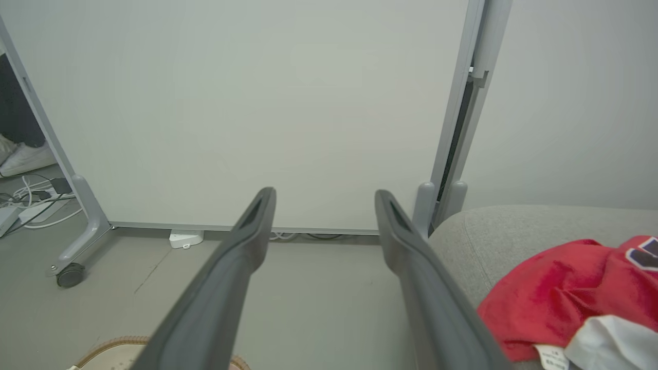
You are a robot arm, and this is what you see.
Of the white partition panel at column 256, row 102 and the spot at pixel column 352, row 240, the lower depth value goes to the white partition panel at column 256, row 102.
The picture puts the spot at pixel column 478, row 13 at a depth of 44.5 cm.
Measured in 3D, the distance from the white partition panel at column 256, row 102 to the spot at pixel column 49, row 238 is 91.0 cm.
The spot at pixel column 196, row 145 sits 61.2 cm from the camera.
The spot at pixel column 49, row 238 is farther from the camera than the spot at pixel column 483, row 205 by 14.1 cm.
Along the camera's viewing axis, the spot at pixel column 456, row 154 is 59.8 cm out.
